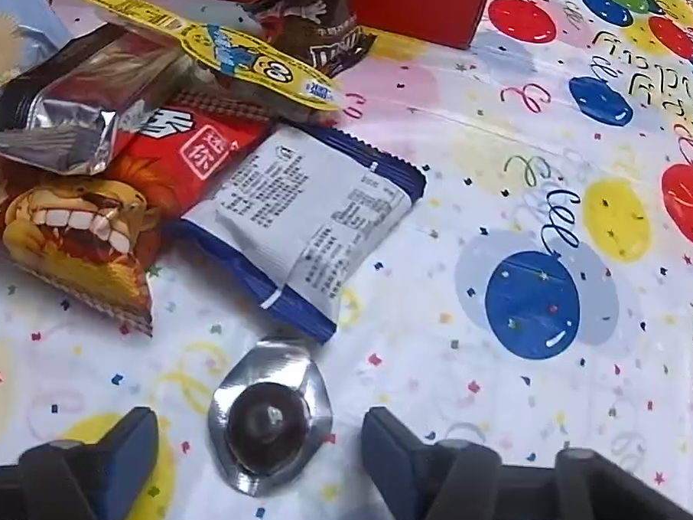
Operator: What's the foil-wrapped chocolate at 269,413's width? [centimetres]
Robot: about 3.4 cm
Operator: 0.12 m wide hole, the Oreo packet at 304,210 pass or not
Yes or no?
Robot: yes
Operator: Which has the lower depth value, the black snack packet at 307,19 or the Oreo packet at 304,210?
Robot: the Oreo packet
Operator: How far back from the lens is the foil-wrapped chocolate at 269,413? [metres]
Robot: about 0.157 m
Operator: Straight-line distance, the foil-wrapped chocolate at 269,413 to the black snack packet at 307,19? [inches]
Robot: about 6.4 in
